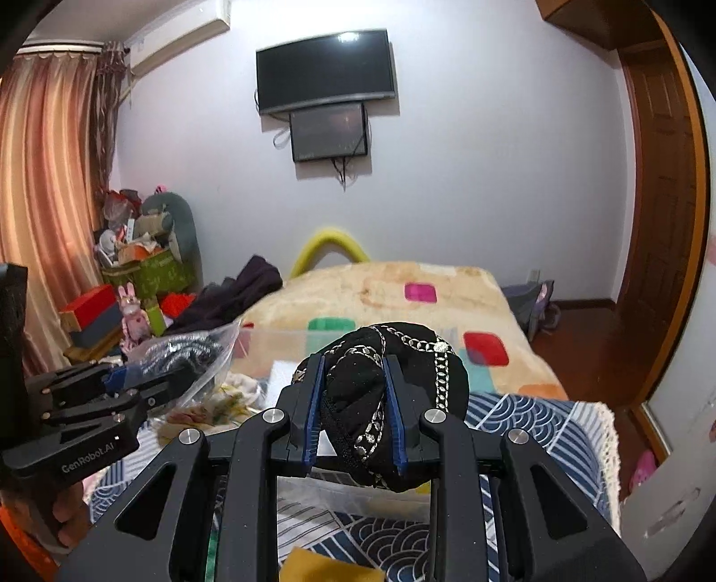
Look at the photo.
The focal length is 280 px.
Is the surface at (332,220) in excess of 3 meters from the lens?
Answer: no
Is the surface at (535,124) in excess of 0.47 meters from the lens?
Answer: yes
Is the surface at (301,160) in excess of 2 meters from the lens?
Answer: no
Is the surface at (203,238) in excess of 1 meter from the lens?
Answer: yes
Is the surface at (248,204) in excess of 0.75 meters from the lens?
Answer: yes
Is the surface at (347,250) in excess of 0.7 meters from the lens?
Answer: yes
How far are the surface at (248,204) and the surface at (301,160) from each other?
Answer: I'd say 0.43 meters.
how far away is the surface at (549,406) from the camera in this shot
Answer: Its depth is about 0.21 meters.
